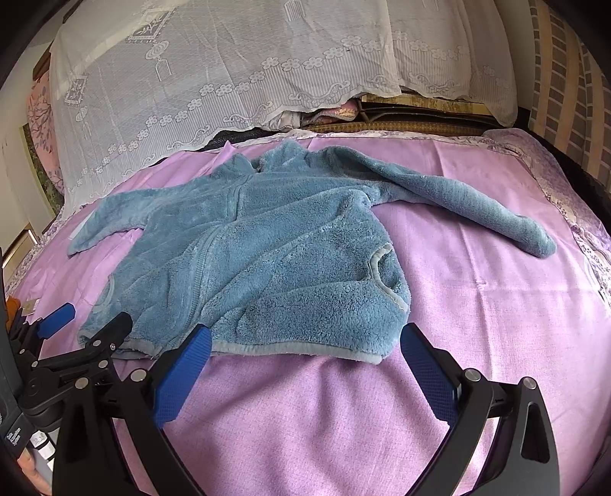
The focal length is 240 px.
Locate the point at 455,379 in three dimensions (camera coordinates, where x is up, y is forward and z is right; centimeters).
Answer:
(-4.3, 6.3, 5.2)

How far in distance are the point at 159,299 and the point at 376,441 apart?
220mm

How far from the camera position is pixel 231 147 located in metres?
0.53

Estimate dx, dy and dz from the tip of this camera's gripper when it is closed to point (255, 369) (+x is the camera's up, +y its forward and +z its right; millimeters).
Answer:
(-43, 25, -39)

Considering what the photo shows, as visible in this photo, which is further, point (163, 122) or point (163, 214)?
point (163, 122)

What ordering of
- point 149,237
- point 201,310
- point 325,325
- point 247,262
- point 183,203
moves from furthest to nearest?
1. point 183,203
2. point 149,237
3. point 247,262
4. point 201,310
5. point 325,325

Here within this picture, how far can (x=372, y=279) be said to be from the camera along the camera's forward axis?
17.3cm

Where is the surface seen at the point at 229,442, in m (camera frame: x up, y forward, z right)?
(-0.116, 0.109, -0.049)

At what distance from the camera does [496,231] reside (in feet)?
0.70

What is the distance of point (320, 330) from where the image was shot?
0.449 feet

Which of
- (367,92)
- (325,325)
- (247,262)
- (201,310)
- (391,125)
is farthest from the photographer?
(391,125)

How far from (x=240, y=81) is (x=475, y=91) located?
706mm

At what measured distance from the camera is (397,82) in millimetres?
441

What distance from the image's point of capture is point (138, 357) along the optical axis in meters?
0.16

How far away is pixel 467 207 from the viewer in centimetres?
22.7

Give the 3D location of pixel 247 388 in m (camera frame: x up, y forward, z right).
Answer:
(-0.090, 0.143, -0.042)

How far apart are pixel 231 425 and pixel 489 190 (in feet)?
1.43

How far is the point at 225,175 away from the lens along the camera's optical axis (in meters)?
0.41

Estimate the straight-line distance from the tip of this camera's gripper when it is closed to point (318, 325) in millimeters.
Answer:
12

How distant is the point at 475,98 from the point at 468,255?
0.63 m

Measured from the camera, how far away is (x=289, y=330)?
0.464ft

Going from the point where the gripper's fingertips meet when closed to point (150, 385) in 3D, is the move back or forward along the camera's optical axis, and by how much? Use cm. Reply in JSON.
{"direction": "back", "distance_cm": 6.9}

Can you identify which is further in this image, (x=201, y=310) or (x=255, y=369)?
(x=201, y=310)

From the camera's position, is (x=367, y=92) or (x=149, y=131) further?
(x=149, y=131)

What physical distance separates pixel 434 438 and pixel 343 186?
0.28 m

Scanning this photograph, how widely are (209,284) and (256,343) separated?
0.09 meters

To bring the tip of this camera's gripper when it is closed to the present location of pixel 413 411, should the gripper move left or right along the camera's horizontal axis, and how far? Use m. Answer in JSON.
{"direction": "right", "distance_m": 0.066}
